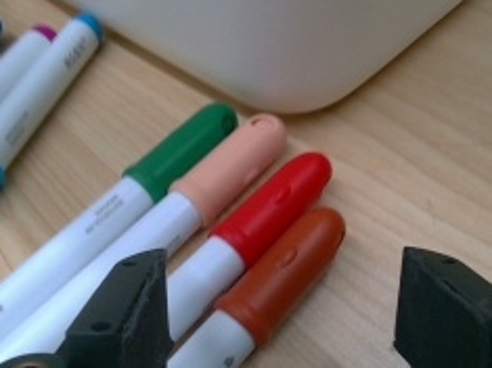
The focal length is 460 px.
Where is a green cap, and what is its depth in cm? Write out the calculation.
Pixel: (181, 149)
Edges: (170, 134), (196, 161)
Span in pixels = √((196 − 170)² + (161 − 134)²) = 37 px
Physical span ≈ 1.3 cm
Distance = focal length × physical span / span in pixels = 460 × 1.3 / 37 = 16.2 cm
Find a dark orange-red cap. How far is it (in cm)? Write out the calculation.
Pixel: (258, 302)
Edges: (267, 251), (305, 289)
Span in pixels = √((305 − 267)² + (289 − 251)²) = 54 px
Physical span ≈ 1.5 cm
Distance = focal length × physical span / span in pixels = 460 × 1.5 / 54 = 12.8 cm
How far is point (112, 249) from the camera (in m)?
0.13
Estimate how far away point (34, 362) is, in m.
0.07
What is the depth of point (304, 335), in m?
0.13
